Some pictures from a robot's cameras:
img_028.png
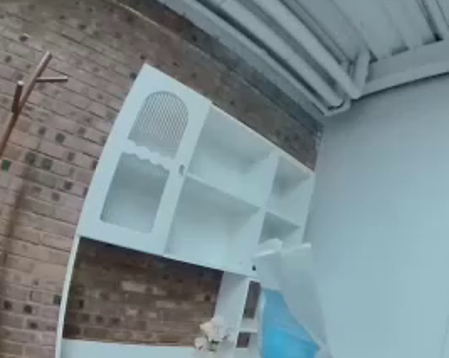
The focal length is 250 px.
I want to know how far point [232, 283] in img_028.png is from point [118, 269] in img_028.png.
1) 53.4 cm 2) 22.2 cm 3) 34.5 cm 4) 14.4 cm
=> 1) 53.4 cm
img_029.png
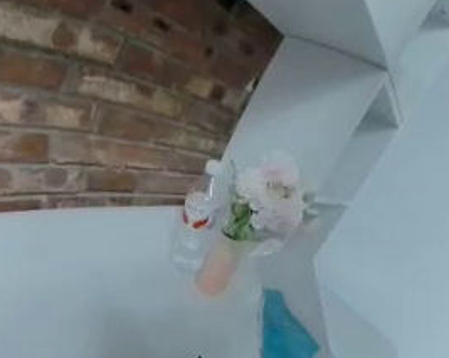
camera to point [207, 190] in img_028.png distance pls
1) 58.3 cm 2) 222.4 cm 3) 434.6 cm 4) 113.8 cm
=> 4) 113.8 cm
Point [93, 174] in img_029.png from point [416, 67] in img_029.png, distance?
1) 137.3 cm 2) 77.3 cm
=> 2) 77.3 cm
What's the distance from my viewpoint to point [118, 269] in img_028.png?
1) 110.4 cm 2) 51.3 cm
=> 1) 110.4 cm
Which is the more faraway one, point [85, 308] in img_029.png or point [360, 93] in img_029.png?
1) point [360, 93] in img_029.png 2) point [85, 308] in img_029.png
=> 1) point [360, 93] in img_029.png
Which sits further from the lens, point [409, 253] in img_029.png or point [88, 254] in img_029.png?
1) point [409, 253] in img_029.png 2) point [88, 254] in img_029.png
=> 1) point [409, 253] in img_029.png
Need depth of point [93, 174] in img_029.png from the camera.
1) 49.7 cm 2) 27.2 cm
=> 1) 49.7 cm
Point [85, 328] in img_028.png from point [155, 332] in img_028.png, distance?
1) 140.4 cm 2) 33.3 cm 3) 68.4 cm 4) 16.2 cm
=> 2) 33.3 cm
